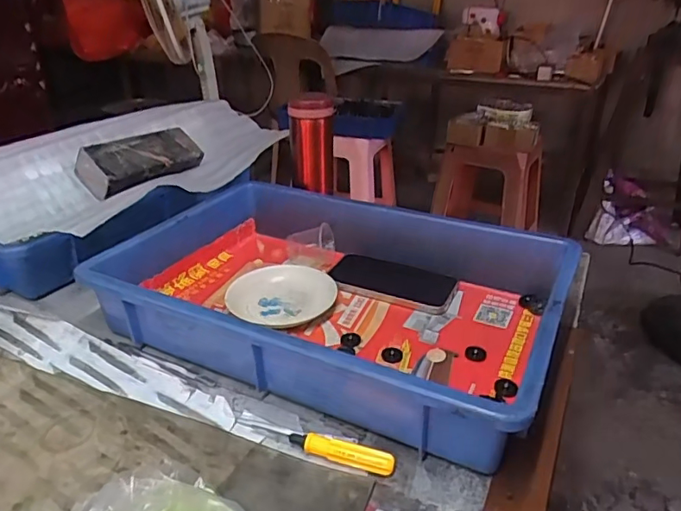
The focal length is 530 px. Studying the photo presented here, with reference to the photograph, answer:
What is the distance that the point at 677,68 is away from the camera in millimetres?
1599

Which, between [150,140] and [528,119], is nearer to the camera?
[150,140]

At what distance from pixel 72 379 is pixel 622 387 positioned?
1.32 m

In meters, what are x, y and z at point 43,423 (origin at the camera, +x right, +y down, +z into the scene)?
(-0.244, 0.138, 0.437)

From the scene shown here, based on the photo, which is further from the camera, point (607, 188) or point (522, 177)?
point (607, 188)

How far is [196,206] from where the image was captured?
0.65 m

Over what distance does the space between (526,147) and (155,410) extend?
128.4 centimetres

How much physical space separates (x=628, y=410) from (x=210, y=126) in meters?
1.16

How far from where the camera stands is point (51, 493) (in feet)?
1.24

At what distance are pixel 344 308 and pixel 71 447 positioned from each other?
11.10 inches

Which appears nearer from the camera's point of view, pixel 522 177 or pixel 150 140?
pixel 150 140

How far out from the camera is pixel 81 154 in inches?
25.09

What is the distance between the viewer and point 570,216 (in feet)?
6.40

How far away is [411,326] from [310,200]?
0.22 meters

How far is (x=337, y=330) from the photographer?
1.773 feet

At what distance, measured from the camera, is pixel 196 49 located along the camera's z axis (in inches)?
69.92

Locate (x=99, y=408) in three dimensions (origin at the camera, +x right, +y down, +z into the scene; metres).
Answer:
(-0.204, 0.130, 0.451)

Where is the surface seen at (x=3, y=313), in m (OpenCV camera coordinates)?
(-0.355, 0.061, 0.558)

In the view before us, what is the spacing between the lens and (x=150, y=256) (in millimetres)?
585

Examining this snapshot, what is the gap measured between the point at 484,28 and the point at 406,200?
1.02 m

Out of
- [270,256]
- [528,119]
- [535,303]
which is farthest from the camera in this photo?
[528,119]

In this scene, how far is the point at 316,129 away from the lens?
26.90 inches

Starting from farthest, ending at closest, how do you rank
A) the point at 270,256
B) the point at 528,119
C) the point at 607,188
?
1. the point at 607,188
2. the point at 528,119
3. the point at 270,256
